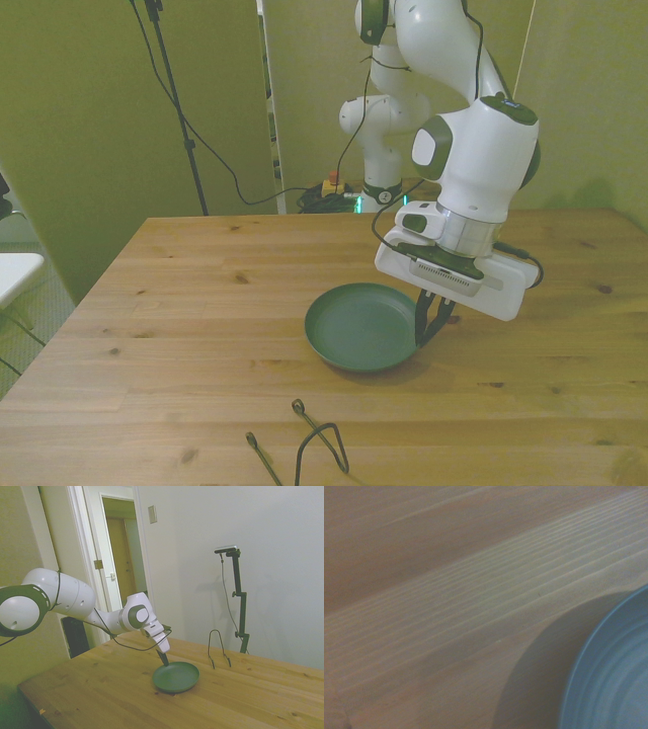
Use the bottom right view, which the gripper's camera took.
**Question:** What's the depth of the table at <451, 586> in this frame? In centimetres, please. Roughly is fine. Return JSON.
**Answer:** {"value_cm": 18}

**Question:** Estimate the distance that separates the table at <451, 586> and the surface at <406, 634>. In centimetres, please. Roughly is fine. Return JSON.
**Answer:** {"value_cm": 4}

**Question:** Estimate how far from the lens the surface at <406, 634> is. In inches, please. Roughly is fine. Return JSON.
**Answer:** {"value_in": 7}

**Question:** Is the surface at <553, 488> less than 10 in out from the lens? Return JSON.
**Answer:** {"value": true}

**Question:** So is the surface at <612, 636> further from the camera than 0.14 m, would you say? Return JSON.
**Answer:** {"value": true}

